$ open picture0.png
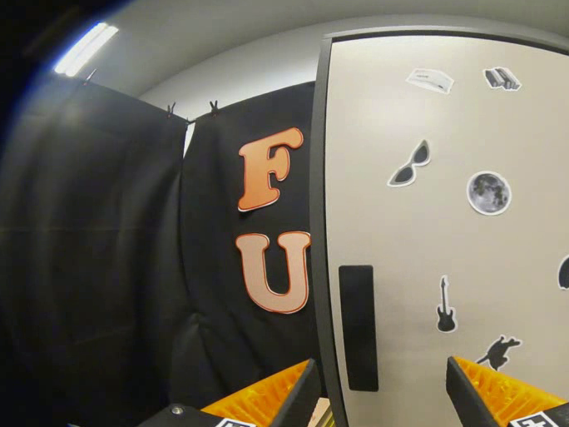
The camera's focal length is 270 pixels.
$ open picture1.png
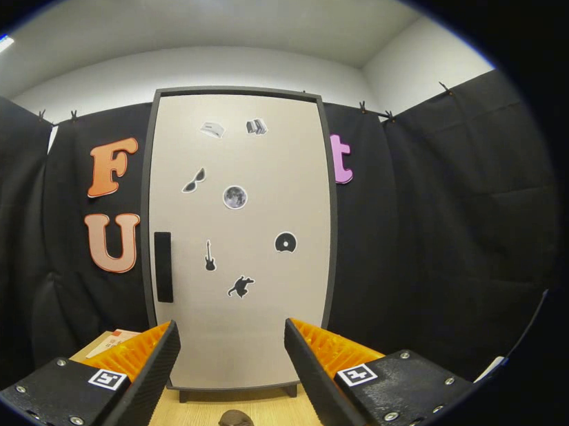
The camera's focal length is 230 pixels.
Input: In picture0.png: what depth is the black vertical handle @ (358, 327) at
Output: approximately 23.5 cm
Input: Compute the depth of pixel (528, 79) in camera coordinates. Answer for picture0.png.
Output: approximately 18.2 cm
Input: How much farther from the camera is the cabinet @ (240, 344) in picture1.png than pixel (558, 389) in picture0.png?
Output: 27.0 cm
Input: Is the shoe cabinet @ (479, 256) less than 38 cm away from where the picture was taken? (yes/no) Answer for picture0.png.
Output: yes
